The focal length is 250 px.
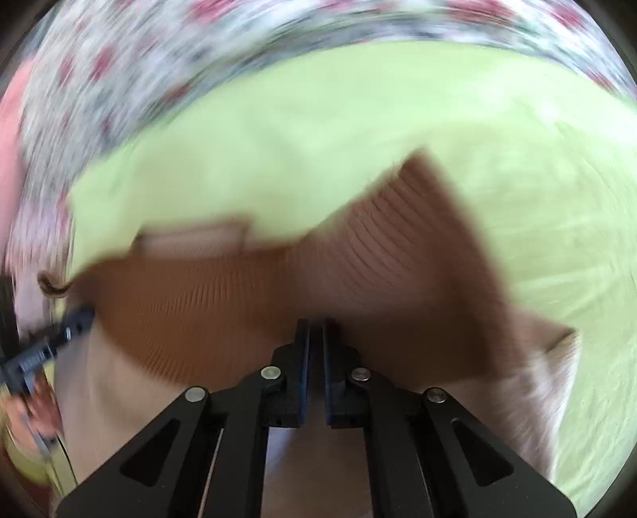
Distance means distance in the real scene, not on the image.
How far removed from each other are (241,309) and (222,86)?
187 millimetres

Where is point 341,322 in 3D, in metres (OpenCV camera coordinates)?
(0.012, 0.029, 0.111)

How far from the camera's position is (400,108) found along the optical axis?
129 millimetres

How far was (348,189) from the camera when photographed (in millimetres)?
138

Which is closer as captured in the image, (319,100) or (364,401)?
(364,401)

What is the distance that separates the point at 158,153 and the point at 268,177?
151 millimetres

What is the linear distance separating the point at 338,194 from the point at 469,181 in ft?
0.255

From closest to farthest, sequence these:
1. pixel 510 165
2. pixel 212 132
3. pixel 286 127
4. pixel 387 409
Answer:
pixel 387 409
pixel 510 165
pixel 286 127
pixel 212 132

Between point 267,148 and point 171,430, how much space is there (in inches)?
6.64

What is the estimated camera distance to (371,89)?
0.130m

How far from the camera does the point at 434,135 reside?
0.123m

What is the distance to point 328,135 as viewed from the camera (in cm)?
14.4

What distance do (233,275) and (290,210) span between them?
0.174 ft

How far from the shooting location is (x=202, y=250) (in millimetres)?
159

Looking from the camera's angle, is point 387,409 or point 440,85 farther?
point 440,85

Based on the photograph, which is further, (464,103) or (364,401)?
(464,103)

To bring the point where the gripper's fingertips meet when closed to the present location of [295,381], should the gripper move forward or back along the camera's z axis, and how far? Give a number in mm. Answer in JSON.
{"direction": "back", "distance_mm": 50}

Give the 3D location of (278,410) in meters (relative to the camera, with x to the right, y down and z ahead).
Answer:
(-0.012, 0.048, 0.067)

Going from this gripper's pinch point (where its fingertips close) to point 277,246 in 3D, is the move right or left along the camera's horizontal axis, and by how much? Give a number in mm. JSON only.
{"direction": "left", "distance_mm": 23}

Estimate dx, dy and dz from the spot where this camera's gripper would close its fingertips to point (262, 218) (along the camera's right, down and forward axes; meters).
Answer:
(-0.035, -0.063, 0.022)

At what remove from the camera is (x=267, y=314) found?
0.412 feet

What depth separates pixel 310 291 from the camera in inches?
4.78

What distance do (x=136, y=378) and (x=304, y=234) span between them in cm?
16.9

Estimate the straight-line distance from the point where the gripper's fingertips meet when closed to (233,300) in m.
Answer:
0.052

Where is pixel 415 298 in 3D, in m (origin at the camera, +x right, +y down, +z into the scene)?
(0.045, 0.018, 0.104)

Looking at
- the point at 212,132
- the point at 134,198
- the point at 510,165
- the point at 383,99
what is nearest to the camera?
the point at 510,165

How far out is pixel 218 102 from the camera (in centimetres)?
16.7
